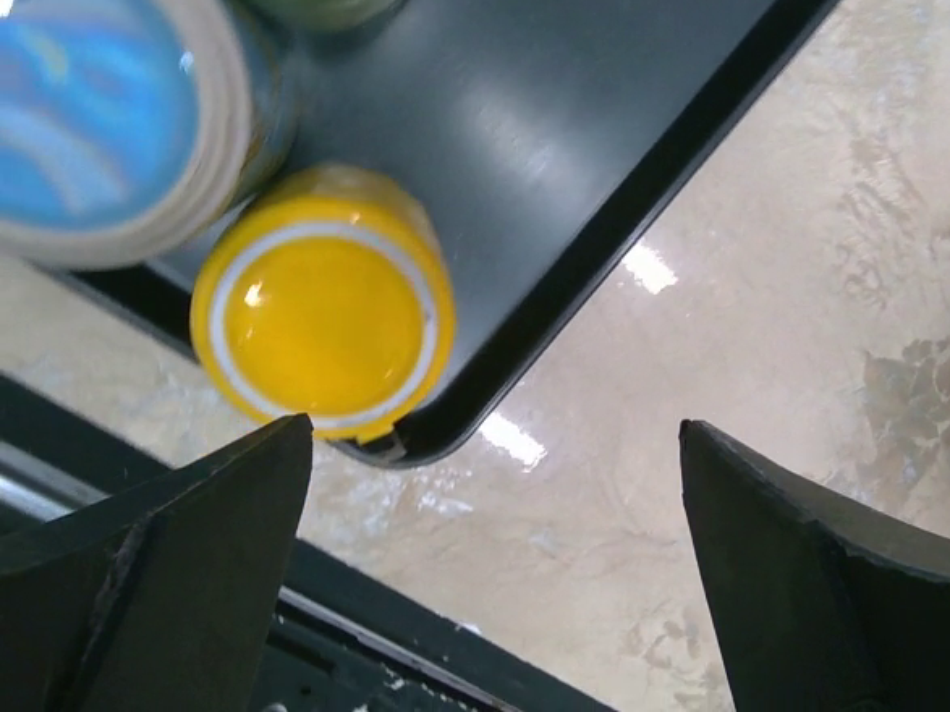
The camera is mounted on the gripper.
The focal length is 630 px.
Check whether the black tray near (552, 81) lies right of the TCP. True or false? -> true
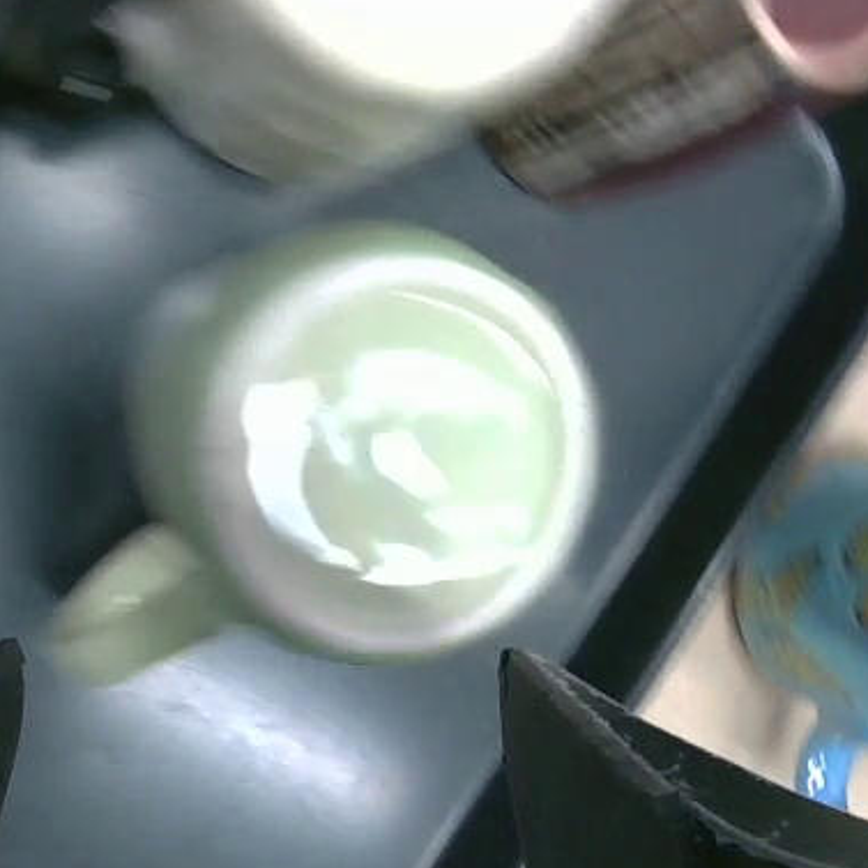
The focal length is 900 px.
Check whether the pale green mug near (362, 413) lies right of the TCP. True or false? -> true
